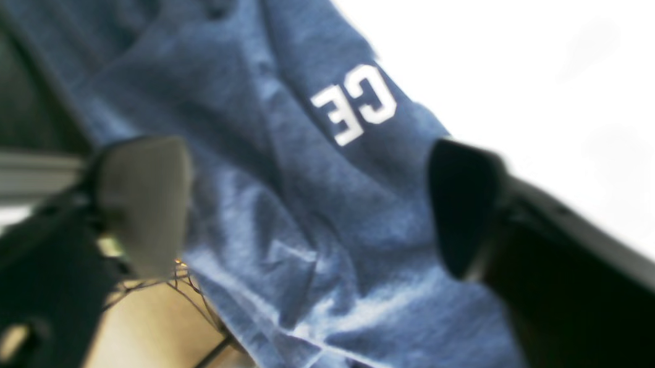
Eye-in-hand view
Do you have the letters in sight? Return a boolean.

True

